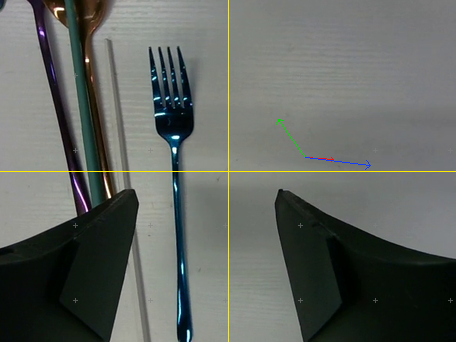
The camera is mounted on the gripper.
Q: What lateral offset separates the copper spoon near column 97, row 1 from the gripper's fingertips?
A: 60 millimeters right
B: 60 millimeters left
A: B
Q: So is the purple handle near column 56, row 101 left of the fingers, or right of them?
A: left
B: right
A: A
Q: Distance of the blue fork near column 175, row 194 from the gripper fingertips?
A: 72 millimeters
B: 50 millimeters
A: B
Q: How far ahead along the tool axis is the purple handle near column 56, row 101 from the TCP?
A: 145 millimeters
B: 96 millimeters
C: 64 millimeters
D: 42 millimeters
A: C
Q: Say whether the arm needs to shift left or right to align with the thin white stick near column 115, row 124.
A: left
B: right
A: A
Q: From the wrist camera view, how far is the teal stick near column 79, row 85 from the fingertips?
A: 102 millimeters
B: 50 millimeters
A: A
